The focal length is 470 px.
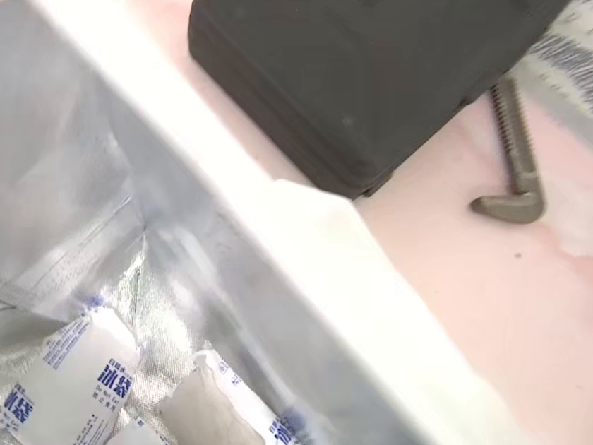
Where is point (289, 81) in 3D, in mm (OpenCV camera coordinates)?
(-9, -93, 355)

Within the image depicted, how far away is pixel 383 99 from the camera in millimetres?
367

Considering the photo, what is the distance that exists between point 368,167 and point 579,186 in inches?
7.75

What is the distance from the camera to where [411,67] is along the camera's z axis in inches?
14.96

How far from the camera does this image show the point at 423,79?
0.38m

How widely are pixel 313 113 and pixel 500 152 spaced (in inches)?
6.97

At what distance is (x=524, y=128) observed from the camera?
457mm

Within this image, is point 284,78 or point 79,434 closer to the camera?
point 79,434

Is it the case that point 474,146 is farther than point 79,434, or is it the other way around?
point 474,146

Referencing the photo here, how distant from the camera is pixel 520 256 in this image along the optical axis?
16.88 inches

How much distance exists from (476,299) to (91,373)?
0.28 meters

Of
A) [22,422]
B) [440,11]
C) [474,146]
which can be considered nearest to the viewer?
[22,422]

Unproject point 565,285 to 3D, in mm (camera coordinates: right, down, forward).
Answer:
(184, 44, 430)

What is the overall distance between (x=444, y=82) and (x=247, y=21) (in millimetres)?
143

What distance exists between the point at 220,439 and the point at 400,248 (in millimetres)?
198

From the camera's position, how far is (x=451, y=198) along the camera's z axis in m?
0.43

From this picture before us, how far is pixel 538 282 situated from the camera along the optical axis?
0.42 m

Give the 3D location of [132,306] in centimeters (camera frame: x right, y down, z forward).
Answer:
(-11.1, 5.4, 30.9)

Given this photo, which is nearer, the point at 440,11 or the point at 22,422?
the point at 22,422

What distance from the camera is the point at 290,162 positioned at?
399 millimetres

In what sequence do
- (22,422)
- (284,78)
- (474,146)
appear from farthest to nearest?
(474,146) > (284,78) > (22,422)

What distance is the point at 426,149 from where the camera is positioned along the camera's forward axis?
0.44 meters
